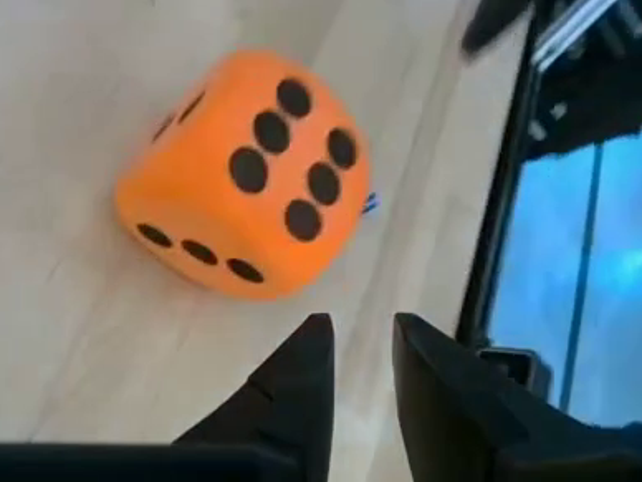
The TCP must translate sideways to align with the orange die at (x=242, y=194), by three centimetres left.
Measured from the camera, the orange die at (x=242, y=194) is nineteen centimetres away.
